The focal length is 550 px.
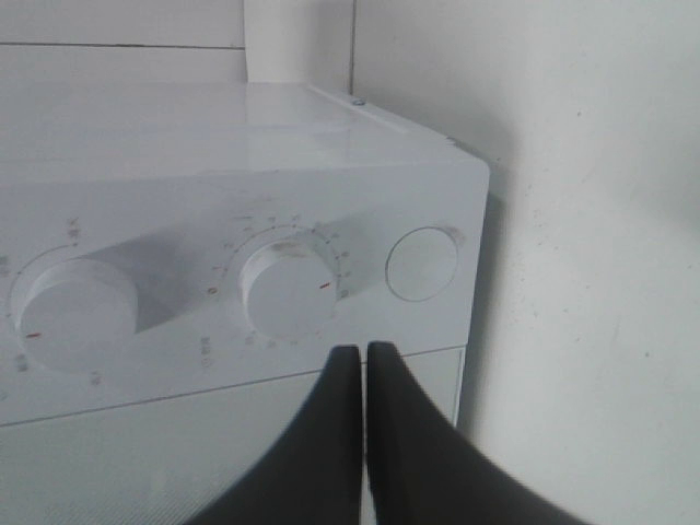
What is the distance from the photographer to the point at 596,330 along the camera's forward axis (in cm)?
20.1

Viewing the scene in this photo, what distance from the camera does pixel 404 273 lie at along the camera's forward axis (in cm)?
23.9

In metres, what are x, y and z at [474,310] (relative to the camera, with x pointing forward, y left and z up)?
(0.284, -0.064, -0.034)

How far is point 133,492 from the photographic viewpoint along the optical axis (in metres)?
0.24

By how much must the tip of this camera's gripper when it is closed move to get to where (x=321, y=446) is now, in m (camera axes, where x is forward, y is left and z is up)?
(-0.043, 0.004, 0.003)

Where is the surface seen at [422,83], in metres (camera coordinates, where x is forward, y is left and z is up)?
(0.332, -0.044, 0.097)

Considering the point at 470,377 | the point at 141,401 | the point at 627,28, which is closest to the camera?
the point at 627,28

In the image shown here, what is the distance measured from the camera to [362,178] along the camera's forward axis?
0.717 feet

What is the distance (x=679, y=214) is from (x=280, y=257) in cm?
13.3

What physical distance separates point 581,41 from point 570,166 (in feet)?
0.15

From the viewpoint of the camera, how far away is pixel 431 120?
1.055 feet

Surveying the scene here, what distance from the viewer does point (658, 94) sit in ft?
0.57

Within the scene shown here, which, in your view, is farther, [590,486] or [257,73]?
[257,73]

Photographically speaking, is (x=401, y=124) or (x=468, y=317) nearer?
(x=468, y=317)

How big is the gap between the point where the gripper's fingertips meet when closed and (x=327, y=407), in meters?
0.03

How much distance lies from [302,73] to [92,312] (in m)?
0.46

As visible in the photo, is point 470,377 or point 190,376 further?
point 470,377

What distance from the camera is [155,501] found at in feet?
0.82

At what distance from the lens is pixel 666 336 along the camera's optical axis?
0.565 feet

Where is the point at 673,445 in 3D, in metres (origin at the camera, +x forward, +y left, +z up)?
(0.170, -0.099, -0.062)

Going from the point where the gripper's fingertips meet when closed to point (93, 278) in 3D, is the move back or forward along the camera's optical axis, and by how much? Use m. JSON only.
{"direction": "forward", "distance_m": 0.067}

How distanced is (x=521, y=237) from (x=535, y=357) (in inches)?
2.05

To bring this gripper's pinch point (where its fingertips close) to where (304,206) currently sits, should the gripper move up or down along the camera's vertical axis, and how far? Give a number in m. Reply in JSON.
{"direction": "up", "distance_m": 0.046}

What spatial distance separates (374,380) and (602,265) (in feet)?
0.43

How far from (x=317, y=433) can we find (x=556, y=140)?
0.18 meters

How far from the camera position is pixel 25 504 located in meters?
0.23

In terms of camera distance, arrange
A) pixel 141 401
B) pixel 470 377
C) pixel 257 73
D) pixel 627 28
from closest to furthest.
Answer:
pixel 627 28
pixel 141 401
pixel 470 377
pixel 257 73
